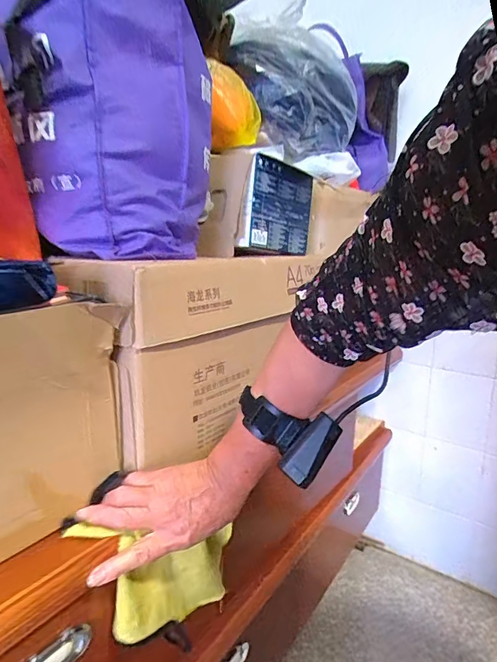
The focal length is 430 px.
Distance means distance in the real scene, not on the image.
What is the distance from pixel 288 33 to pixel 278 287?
1.504 feet

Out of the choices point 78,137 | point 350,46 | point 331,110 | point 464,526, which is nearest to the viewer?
point 78,137

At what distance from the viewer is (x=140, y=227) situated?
0.487 metres

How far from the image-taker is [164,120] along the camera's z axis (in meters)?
0.518

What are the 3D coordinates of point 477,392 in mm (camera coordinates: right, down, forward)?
(543, 144, 998)

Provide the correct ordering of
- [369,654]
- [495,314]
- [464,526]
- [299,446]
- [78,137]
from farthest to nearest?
1. [464,526]
2. [369,654]
3. [78,137]
4. [299,446]
5. [495,314]

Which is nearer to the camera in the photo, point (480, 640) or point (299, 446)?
point (299, 446)

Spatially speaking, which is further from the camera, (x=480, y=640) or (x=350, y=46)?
(x=480, y=640)

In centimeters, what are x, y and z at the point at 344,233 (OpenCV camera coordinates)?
(18.7, -19.0, 81.5)

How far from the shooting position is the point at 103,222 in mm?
475

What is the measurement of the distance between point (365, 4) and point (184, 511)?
1.030 m

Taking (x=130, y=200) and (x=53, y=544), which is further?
(x=130, y=200)

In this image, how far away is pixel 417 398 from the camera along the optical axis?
1.067 metres

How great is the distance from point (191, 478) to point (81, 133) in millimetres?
385

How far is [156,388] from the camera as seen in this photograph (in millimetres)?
472

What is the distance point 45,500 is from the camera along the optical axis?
1.344 ft

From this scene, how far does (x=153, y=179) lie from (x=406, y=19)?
85.4cm

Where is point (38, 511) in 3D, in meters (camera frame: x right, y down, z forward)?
(-0.195, 0.167, 0.406)

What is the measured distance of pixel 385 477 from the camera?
1194mm

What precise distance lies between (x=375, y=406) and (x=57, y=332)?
93.7 centimetres

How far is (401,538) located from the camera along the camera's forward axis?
3.999 feet

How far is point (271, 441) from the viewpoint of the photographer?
16.60 inches

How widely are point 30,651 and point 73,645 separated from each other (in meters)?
0.040
